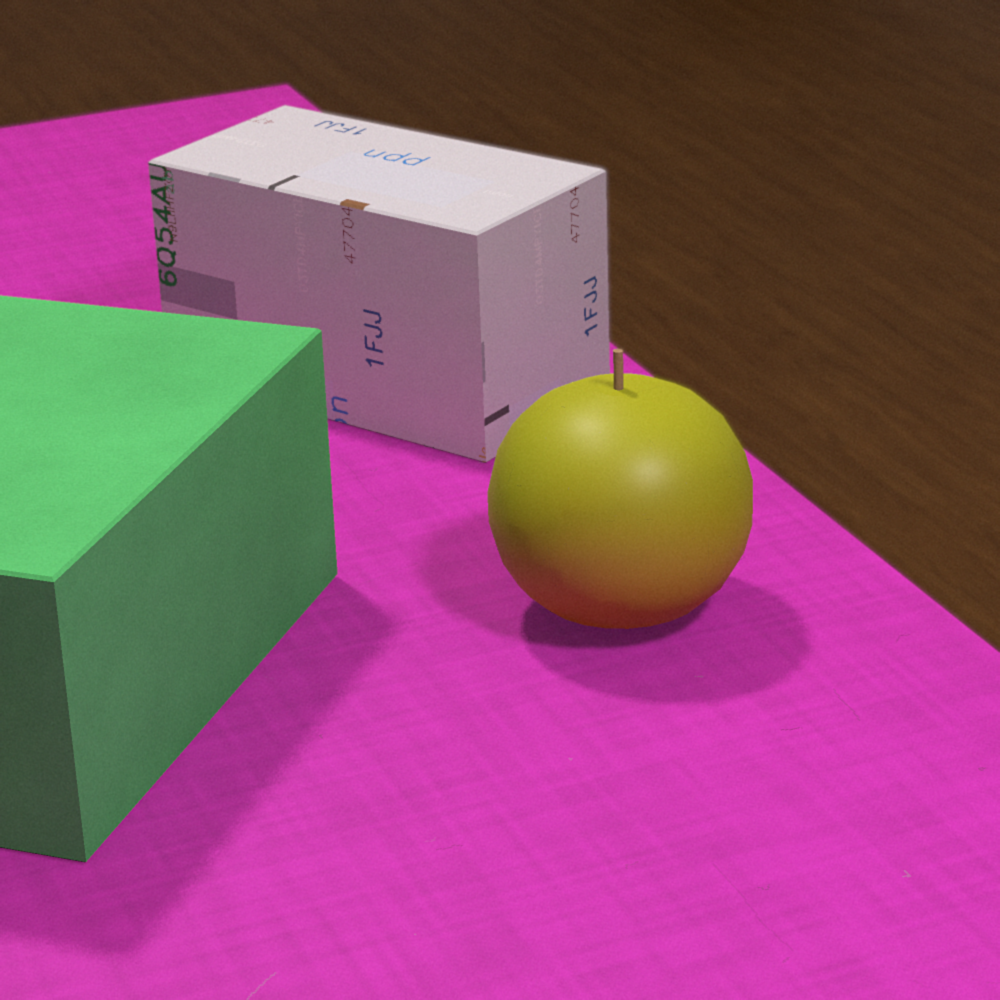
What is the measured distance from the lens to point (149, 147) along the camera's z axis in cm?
107.9

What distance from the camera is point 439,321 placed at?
0.794 meters

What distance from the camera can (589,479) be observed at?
675 millimetres

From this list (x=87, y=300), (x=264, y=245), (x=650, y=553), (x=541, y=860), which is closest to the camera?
(x=541, y=860)

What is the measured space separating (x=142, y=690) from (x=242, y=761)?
0.115 feet

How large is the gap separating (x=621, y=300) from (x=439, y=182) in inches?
78.59

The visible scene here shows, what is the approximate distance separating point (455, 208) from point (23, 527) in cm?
22.1

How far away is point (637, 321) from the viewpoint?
274.9 cm

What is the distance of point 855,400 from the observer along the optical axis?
2.556 m

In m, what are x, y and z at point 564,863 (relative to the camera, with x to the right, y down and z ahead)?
(0.014, 0.080, 0.613)

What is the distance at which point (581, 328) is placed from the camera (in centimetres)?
82.9

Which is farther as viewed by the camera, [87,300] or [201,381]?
[87,300]

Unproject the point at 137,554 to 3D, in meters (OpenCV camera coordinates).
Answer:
(-0.081, 0.012, 0.626)

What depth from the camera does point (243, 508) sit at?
2.226 feet

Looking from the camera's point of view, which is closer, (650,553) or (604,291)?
(650,553)

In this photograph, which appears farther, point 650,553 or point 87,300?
point 87,300

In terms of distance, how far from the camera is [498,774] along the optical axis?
2.128ft

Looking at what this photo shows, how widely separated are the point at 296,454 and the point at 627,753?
120 millimetres

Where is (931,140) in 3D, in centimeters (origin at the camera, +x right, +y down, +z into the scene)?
(50.0, -41.6, 322.3)

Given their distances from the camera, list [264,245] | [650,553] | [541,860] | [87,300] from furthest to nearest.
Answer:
[87,300]
[264,245]
[650,553]
[541,860]

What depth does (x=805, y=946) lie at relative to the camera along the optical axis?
0.582 metres

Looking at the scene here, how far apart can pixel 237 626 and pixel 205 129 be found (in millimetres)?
453

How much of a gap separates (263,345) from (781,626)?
15.0cm
